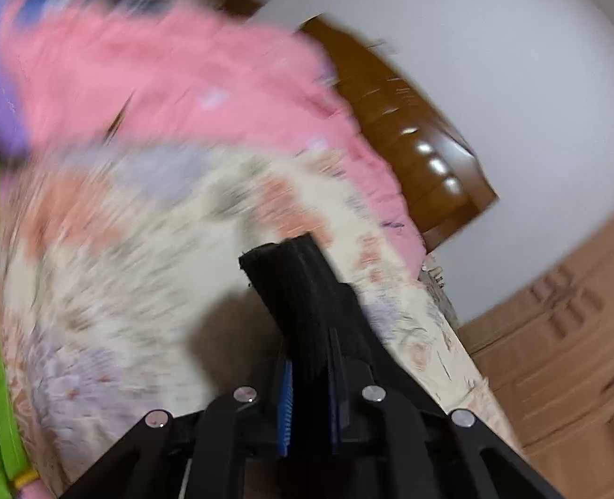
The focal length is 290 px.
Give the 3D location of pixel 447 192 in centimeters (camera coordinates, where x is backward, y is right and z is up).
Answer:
(-156.0, 82.6, 34.7)

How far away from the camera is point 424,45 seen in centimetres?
149.8

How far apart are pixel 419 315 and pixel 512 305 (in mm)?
1535

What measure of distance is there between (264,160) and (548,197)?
6.373ft

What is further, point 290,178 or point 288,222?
point 290,178

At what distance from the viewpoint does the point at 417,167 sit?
1.583 metres

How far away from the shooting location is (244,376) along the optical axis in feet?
0.517

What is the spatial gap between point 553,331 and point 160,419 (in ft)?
5.243

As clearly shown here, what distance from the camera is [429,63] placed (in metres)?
1.522

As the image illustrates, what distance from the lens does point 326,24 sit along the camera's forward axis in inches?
64.43

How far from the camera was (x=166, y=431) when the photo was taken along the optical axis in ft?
0.190

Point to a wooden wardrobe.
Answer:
(595, 334)

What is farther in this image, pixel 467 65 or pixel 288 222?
pixel 467 65

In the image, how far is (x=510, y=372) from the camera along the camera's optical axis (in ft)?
3.383

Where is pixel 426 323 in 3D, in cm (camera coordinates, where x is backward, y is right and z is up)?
(-47.1, 21.1, -12.9)

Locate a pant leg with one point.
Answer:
(300,283)

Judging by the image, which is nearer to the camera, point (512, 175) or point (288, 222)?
point (288, 222)

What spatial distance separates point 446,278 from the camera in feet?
5.912

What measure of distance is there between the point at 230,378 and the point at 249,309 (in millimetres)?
55
